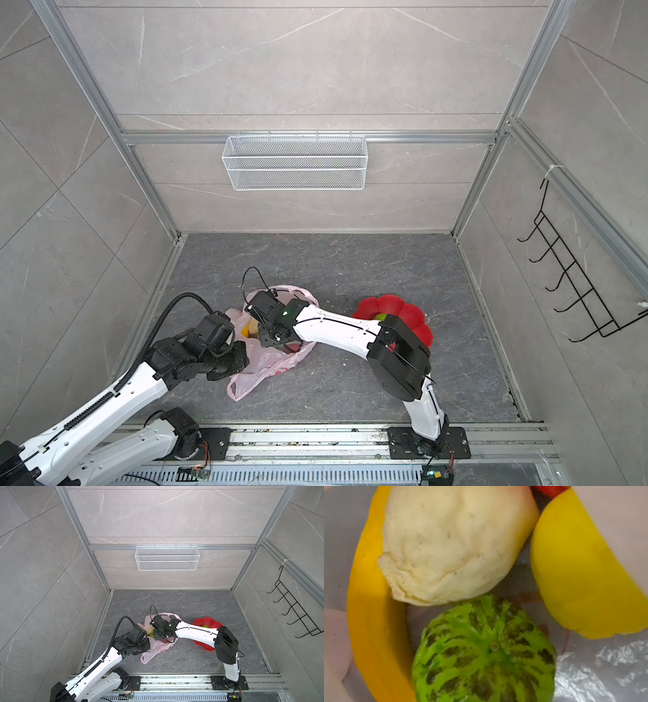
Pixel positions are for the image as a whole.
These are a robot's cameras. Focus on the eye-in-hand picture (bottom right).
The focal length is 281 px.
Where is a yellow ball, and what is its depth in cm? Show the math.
Location: (580, 572)
Edges: (539, 520), (620, 634)
Size in the image = sqrt((620 - 539)^2 + (634 - 520)^2) = 140 px
Real size: about 5.5 cm
Distance from the camera = focal length * real size / size in the image = 281 * 5.5 / 140 = 11.0 cm
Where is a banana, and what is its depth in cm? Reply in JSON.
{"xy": [375, 623], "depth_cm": 15.8}
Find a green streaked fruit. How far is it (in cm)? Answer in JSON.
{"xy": [484, 680], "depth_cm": 11.2}
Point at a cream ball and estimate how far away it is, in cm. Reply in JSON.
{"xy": [454, 524], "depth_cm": 11.5}
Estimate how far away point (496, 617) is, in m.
0.129
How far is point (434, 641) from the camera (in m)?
0.125
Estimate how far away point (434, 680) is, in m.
0.116
